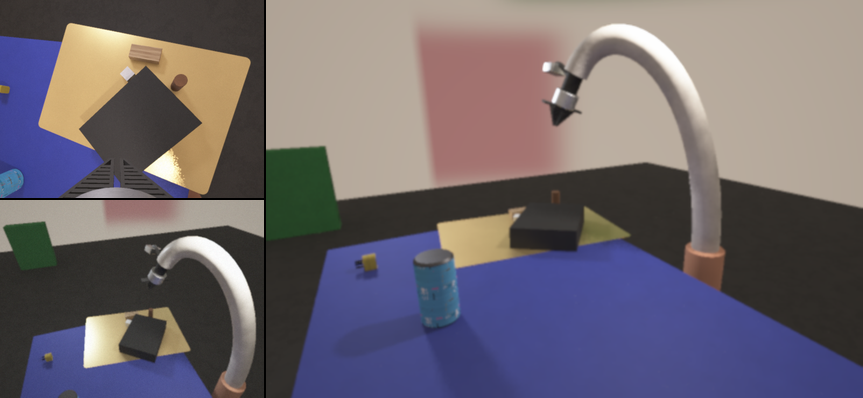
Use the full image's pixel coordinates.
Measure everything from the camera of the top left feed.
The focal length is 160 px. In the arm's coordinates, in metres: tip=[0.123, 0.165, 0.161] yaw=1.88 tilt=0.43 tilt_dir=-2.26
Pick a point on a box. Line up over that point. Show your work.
Box: at (139, 123)
Where the gripper would land: (142, 128)
Error right in the picture: about -0.008 m
Error up in the picture: about 0.011 m
Picture right, in the arm's axes = (cos(yaw), sin(yaw)) = (cos(1.88), sin(1.88)) = (-0.304, 0.953)
Picture up, in the arm's axes = (-sin(yaw), cos(yaw)) = (-0.953, -0.304)
Move = error right * picture right + error up * picture up = -0.008 * (-0.304, 0.953) + 0.011 * (-0.953, -0.304) = (-0.008, -0.011) m
Target = tip + move = (0.123, 0.165) + (-0.008, -0.011) = (0.115, 0.154) m
Distance to move = sqrt((-0.008)^2 + (-0.011)^2) = 0.014 m
Lined up before the move (within 0.02 m)? 0.014 < 0.02, so yes
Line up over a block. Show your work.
Block: at (127, 74)
Where the gripper would land: (142, 128)
Error right in the picture: about -0.041 m
Error up in the picture: about 0.134 m
Picture right, in the arm's axes = (cos(yaw), sin(yaw)) = (cos(1.88), sin(1.88)) = (-0.304, 0.953)
Picture up, in the arm's axes = (-sin(yaw), cos(yaw)) = (-0.953, -0.304)
Move = error right * picture right + error up * picture up = -0.041 * (-0.304, 0.953) + 0.134 * (-0.953, -0.304) = (-0.115, -0.080) m
Target = tip + move = (0.123, 0.165) + (-0.115, -0.080) = (0.008, 0.085) m
Distance to move = sqrt((-0.115)^2 + (-0.080)^2) = 0.140 m
Lined up before the move (within 0.02 m)? 0.140 >= 0.02, so no
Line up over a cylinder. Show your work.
Cylinder: at (178, 82)
Where the gripper would land: (142, 128)
Error right in the picture: about 0.075 m
Error up in the picture: about 0.098 m
Picture right, in the arm's axes = (cos(yaw), sin(yaw)) = (cos(1.88), sin(1.88)) = (-0.304, 0.953)
Picture up, in the arm's axes = (-sin(yaw), cos(yaw)) = (-0.953, -0.304)
Move = error right * picture right + error up * picture up = 0.075 * (-0.304, 0.953) + 0.098 * (-0.953, -0.304) = (-0.116, 0.042) m
Target = tip + move = (0.123, 0.165) + (-0.116, 0.042) = (0.007, 0.207) m
Distance to move = sqrt((-0.116)^2 + 0.042^2) = 0.123 m
Lined up before the move (within 0.02 m)? 0.123 >= 0.02, so no
